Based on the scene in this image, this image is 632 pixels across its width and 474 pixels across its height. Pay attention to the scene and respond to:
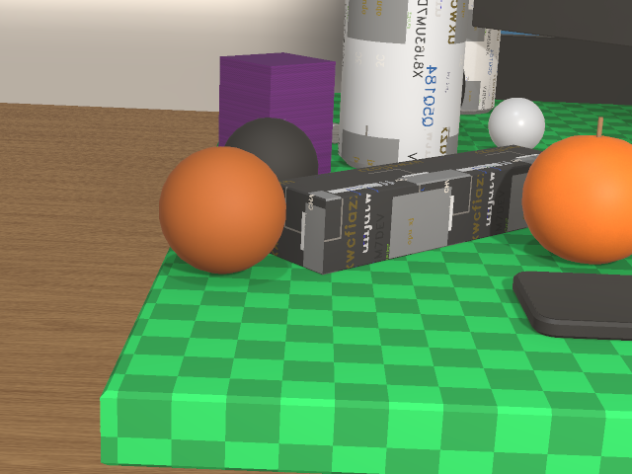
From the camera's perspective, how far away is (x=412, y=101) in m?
0.729

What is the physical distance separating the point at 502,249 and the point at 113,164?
11.339ft

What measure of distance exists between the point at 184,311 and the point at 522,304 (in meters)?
0.152

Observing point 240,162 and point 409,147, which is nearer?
point 240,162

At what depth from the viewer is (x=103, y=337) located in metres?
2.331

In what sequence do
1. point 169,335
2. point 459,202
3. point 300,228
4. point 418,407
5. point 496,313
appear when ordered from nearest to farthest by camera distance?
1. point 418,407
2. point 169,335
3. point 496,313
4. point 300,228
5. point 459,202

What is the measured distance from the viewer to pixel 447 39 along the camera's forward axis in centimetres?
72.6

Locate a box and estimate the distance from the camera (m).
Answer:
(402,207), 0.555 m

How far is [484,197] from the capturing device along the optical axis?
59.6 cm

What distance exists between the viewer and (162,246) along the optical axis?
298.6 cm

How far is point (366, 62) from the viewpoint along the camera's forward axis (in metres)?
0.731

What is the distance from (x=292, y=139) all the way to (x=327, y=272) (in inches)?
4.13

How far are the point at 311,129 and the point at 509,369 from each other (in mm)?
321

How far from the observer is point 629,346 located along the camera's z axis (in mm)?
456

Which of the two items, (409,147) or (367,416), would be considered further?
(409,147)

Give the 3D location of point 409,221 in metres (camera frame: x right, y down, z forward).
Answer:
(0.048, -0.008, 0.561)

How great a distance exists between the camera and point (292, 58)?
71.7cm

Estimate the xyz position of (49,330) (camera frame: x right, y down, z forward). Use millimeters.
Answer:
(-578, 203, 2357)
